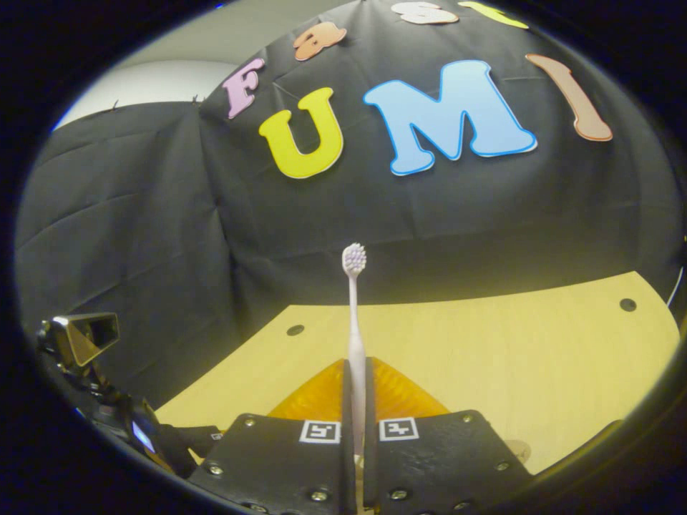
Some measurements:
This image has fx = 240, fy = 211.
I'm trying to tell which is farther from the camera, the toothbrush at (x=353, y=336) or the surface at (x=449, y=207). The surface at (x=449, y=207).
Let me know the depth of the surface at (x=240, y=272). 1073 mm.
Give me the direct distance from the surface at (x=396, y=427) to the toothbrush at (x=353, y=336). 91 mm.
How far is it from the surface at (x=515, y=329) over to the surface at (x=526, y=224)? 261 mm.
